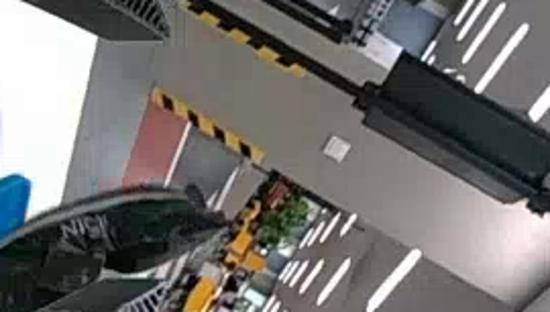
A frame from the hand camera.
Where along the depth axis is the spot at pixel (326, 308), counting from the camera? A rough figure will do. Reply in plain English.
Depth: 21 ft.
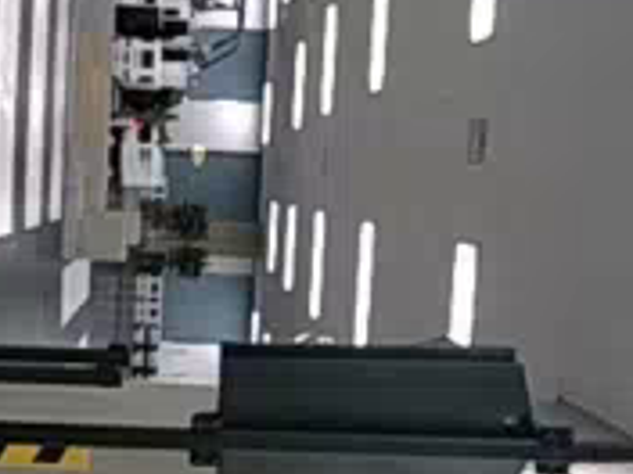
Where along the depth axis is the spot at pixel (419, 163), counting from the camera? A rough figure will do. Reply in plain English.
Depth: 17 ft.
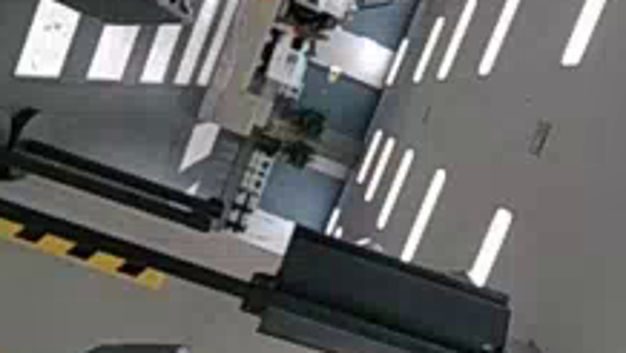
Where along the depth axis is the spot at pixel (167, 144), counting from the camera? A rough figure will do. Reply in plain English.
Depth: 17 ft.
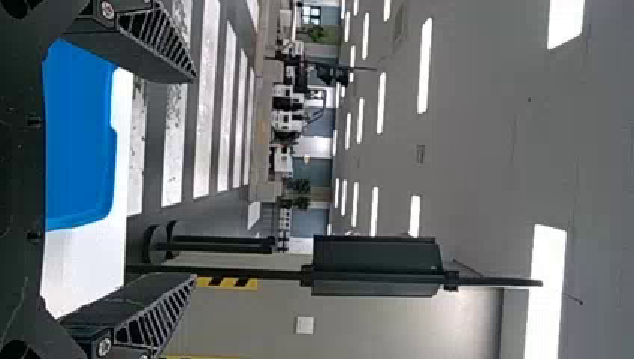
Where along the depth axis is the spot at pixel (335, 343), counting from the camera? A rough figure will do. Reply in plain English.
Depth: 8 ft.
